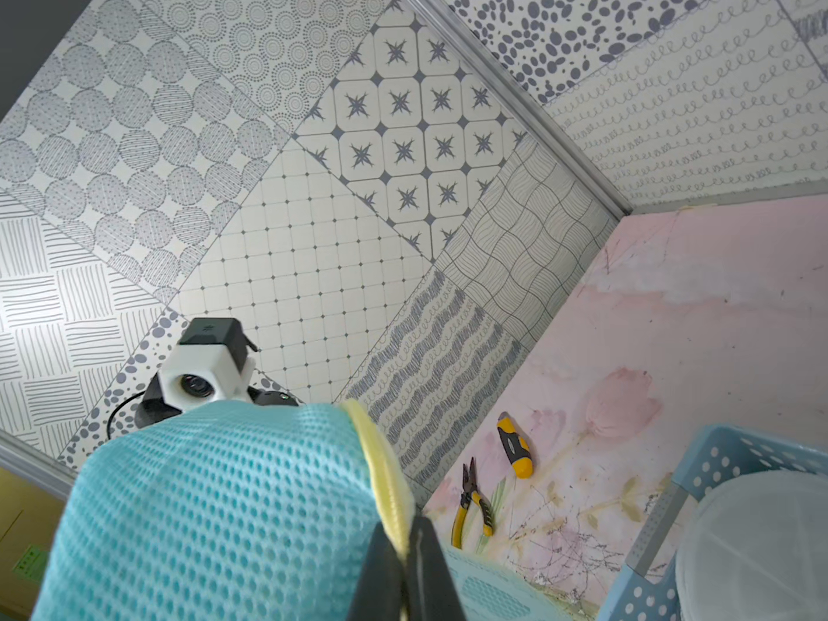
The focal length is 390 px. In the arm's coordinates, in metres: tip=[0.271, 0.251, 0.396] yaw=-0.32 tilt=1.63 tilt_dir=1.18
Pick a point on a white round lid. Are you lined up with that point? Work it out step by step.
White round lid: pixel (814, 579)
Spot straight below the gripper: (401, 539)
Gap right in the picture ≈ 0.061 m
Gap up in the picture ≈ 0.130 m (as if seen from straight overhead; perspective puts the point's pixel below the landing spot)
Picture right, in the arm's axes = (cos(yaw), sin(yaw)) = (cos(-0.32), sin(-0.32)) = (0.949, -0.315)
Picture up, in the arm's axes = (-sin(yaw), cos(yaw)) = (0.315, 0.949)
Move = gap right · picture right + gap up · picture up = 0.061 · (0.949, -0.315) + 0.130 · (0.315, 0.949) = (0.099, 0.104) m
New position = tip + move = (0.271, 0.251) + (0.099, 0.104) = (0.370, 0.355) m
Distance to move = √(0.099² + 0.104²) = 0.144 m
Lined up (within 0.02 m)? 0.144 ≥ 0.02, so no
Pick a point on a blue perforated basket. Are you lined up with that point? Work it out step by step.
Blue perforated basket: pixel (650, 609)
Spot straight below the gripper: (401, 539)
Gap right in the picture ≈ -0.051 m (as if seen from straight overhead; perspective puts the point's pixel right of the landing spot)
Gap up in the picture ≈ 0.163 m (as if seen from straight overhead; perspective puts the point's pixel below the landing spot)
Picture right, in the arm's axes = (cos(yaw), sin(yaw)) = (cos(-0.32), sin(-0.32)) = (0.949, -0.315)
Picture up, in the arm's axes = (-sin(yaw), cos(yaw)) = (0.315, 0.949)
Move = gap right · picture right + gap up · picture up = -0.051 · (0.949, -0.315) + 0.163 · (0.315, 0.949) = (0.003, 0.171) m
New position = tip + move = (0.271, 0.251) + (0.003, 0.171) = (0.274, 0.422) m
Distance to move = √(0.003² + 0.171²) = 0.171 m
Lined up (within 0.02 m)? 0.171 ≥ 0.02, so no
